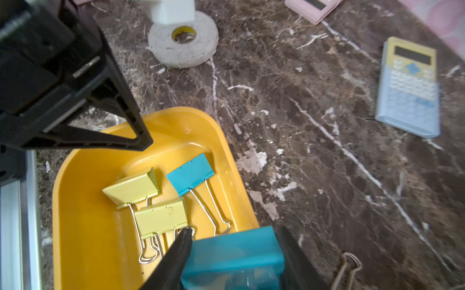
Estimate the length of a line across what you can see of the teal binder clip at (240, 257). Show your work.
Physical size ≈ 4.6 cm
Opposite edges: (189, 257), (284, 257)
Size in pixels = 284 - 189 = 95 px
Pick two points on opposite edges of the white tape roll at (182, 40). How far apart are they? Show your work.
Physical size ≈ 11.7 cm
Opposite edges: (152, 51), (217, 31)
Size in pixels = √((217 - 152)² + (51 - 31)²) = 68 px
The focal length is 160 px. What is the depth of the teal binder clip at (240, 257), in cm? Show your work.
Distance from the camera = focal length · physical size / size in pixels = 160 · 4.6 / 95 = 7.7 cm
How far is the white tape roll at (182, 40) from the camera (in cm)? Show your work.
Distance from the camera = focal length · physical size / size in pixels = 160 · 11.7 / 68 = 27.5 cm
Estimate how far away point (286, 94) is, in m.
0.26
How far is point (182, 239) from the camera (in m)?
0.08
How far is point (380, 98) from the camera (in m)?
0.25
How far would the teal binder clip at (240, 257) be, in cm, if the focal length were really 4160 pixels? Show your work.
Distance from the camera = focal length · physical size / size in pixels = 4160 · 4.6 / 95 = 201.4 cm
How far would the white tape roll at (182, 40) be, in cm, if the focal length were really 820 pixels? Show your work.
Distance from the camera = focal length · physical size / size in pixels = 820 · 11.7 / 68 = 141.1 cm
